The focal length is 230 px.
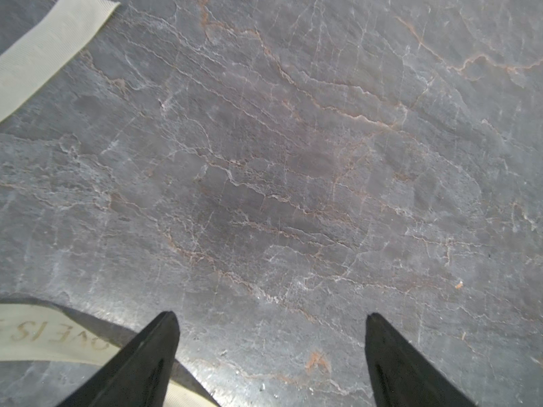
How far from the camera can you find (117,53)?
14.0 cm

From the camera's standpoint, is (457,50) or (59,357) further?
(457,50)

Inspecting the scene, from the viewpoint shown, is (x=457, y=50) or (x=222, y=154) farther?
(x=457, y=50)

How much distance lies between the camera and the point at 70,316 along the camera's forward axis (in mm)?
129

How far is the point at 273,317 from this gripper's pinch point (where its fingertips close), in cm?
6.7

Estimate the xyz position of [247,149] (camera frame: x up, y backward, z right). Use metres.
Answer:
(0.036, -0.158, -0.017)

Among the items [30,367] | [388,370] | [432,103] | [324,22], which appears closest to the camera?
[388,370]

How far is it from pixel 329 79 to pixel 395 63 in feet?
0.222

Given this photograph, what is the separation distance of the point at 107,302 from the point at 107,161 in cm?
7.8

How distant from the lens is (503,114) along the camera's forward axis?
22.4 centimetres

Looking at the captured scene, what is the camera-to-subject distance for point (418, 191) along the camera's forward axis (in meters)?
0.194

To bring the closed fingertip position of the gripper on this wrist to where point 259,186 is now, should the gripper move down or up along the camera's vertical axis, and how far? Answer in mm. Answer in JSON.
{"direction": "up", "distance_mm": 59}

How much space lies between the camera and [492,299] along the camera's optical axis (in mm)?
209

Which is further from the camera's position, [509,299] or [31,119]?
[509,299]

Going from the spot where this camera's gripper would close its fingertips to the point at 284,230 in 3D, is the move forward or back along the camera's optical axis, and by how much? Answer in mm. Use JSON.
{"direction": "forward", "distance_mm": 67}

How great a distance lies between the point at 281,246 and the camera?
161 mm

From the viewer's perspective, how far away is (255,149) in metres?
0.160

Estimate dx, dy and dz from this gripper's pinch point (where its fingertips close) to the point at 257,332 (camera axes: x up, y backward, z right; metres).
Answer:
(-0.032, -0.059, -0.008)

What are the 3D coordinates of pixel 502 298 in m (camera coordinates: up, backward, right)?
(-0.081, -0.212, 0.211)

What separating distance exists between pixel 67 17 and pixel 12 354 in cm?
18.0

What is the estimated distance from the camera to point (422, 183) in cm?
19.5

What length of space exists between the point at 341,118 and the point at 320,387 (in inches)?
7.30

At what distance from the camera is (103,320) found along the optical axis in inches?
5.23

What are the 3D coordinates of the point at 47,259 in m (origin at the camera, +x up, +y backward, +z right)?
(-0.029, -0.127, -0.125)

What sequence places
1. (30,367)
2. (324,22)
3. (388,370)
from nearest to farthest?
(388,370)
(30,367)
(324,22)

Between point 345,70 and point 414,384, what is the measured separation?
18.9cm

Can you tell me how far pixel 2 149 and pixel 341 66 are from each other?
22.5 cm
